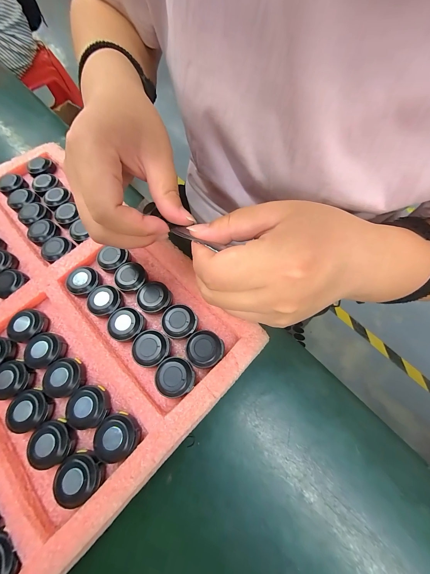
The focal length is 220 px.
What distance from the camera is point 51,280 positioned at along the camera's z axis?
213mm

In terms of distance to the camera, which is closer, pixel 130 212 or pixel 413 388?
pixel 130 212

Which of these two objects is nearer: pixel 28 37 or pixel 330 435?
pixel 330 435

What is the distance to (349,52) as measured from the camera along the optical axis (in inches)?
4.96

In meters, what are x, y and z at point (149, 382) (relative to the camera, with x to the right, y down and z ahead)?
(-0.053, 0.078, 0.181)

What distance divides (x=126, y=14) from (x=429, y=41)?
0.27 m

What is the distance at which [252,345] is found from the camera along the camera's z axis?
17.9 cm

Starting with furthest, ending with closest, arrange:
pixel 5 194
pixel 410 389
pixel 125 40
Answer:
pixel 410 389 → pixel 5 194 → pixel 125 40

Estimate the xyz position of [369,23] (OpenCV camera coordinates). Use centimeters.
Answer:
(8.1, -13.8, 11.7)

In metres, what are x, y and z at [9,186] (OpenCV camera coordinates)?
(-0.248, -0.121, 0.269)

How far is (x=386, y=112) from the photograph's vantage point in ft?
0.44

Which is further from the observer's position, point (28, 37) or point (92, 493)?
point (28, 37)

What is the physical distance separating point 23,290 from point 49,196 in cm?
11.6

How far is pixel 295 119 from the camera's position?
15.6cm

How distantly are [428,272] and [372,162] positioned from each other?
3.46 inches

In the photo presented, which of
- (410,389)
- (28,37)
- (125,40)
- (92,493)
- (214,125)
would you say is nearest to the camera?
(92,493)

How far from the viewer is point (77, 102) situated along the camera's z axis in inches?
43.99

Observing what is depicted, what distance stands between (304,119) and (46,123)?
16.59 inches

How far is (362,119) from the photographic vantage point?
0.14 meters

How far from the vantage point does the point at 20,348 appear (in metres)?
0.20

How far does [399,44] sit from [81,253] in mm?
270

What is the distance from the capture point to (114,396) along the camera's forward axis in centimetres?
17.9
